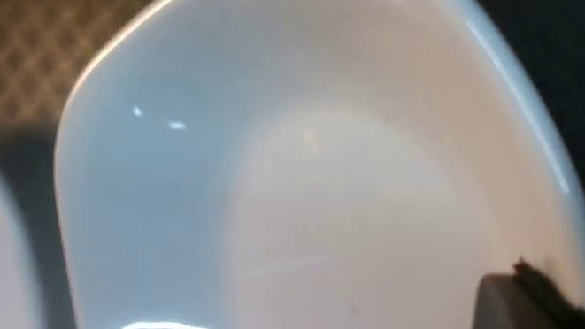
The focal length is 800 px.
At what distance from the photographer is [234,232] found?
0.187 metres

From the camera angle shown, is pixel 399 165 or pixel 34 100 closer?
pixel 399 165

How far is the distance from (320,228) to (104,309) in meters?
0.059

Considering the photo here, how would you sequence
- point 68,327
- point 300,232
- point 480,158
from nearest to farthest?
point 480,158 → point 300,232 → point 68,327

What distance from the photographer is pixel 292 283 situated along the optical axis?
0.181m

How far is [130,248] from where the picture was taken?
19.2cm

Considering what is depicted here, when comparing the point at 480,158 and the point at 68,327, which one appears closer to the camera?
the point at 480,158

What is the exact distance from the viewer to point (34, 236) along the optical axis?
0.241 meters

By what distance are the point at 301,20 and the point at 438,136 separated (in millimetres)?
34

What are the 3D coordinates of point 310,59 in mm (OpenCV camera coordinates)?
(4, -21, 160)

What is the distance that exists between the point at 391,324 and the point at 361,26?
0.062m

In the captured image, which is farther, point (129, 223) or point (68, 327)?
point (68, 327)

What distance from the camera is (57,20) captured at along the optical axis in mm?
232

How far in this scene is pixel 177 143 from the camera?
0.183m

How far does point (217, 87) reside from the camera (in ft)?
0.567

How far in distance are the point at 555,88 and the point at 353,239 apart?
50 millimetres

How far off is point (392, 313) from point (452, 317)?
0.53 inches

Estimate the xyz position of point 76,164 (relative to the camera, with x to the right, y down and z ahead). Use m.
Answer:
(-0.050, 0.000, 0.184)

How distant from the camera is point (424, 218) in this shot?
0.524 feet

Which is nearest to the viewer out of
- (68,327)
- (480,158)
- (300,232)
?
(480,158)

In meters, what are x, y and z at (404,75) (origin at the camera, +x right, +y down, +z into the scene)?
(0.021, -0.017, 0.149)

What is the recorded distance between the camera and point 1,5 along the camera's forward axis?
246 mm
